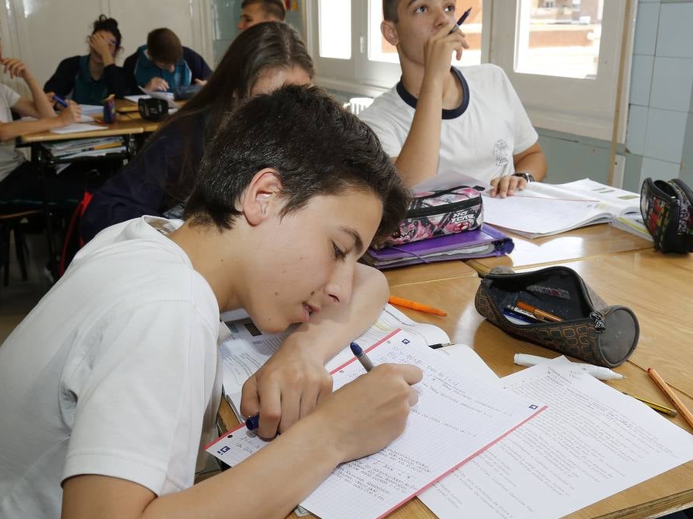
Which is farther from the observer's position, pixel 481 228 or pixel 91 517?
pixel 481 228

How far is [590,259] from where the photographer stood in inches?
59.3

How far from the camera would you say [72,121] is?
3548 mm

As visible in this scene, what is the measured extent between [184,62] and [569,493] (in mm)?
4667

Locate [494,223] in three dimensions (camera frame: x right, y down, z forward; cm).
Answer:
(36, -9, 172)

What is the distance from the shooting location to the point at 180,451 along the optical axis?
0.65 metres

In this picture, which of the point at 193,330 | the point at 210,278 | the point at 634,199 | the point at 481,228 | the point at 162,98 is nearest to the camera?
the point at 193,330

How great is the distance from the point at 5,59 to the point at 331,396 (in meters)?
3.83

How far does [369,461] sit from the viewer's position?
0.78 metres

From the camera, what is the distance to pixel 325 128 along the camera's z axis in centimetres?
96

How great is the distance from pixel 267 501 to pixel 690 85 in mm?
2308

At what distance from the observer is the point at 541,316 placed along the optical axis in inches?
43.4

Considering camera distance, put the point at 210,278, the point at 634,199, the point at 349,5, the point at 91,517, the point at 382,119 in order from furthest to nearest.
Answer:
the point at 349,5
the point at 382,119
the point at 634,199
the point at 210,278
the point at 91,517

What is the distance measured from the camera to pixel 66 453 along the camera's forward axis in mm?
675

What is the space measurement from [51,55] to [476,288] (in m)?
5.69

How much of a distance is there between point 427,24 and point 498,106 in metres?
0.35

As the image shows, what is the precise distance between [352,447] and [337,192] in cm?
33

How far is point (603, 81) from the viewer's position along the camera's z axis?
2.73 metres

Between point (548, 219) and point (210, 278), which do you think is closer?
point (210, 278)

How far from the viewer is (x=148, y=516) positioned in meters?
0.59

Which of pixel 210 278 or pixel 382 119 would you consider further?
pixel 382 119

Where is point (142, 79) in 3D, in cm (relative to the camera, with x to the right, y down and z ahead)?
(-138, -121, 470)

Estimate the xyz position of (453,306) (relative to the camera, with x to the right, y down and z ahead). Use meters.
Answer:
(0.19, 0.09, 1.26)
